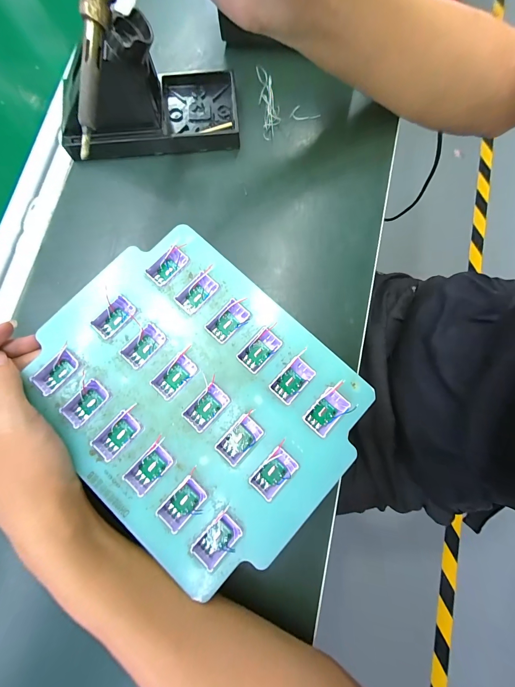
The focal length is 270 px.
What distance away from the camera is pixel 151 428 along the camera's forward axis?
0.18 metres

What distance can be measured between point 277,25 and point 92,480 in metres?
0.32

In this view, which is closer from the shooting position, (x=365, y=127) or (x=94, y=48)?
(x=94, y=48)

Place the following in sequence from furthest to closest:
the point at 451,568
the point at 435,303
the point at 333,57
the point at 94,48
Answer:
the point at 451,568 > the point at 435,303 > the point at 333,57 > the point at 94,48

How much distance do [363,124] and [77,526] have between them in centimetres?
40.6

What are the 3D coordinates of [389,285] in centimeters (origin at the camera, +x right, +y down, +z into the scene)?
(21.1, -9.2, 42.2)

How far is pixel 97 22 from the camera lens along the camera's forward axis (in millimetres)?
123

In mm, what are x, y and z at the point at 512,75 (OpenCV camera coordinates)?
(217, -229, 226)

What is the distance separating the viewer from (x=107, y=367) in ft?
0.63

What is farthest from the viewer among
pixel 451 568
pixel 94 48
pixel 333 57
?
pixel 451 568

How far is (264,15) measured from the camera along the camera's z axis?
0.17m

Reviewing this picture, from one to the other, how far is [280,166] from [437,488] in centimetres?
41.3

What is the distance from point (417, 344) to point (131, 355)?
364 mm

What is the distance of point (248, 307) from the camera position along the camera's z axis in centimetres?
20.0

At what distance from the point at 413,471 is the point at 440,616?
2.883ft

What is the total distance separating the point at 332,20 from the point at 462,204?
2.072 feet

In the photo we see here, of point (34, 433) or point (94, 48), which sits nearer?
point (94, 48)

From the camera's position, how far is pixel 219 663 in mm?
225

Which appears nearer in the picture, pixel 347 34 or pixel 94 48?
pixel 94 48

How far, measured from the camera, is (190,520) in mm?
175

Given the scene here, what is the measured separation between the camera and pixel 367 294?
232 mm

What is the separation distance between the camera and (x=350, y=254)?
0.796 ft

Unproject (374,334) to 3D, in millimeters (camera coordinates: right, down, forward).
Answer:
(170, -12, 384)
